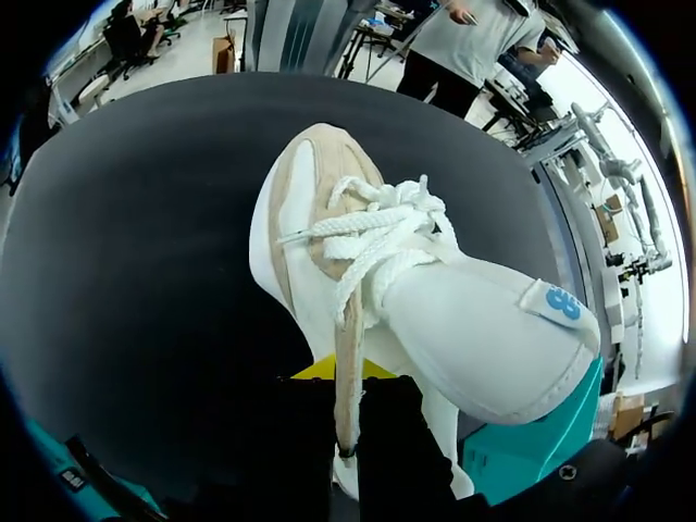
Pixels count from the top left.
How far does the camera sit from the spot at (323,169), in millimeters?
I'd say 123 millimeters.

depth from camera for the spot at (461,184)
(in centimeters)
It's 35.8 centimeters away.

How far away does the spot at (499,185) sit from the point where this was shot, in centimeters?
It's about 42.0 centimeters away.

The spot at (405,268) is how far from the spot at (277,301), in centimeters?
Roughly 15.4 centimeters.

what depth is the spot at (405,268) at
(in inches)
Estimated at 3.4 inches.

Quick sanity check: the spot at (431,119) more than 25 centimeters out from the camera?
yep

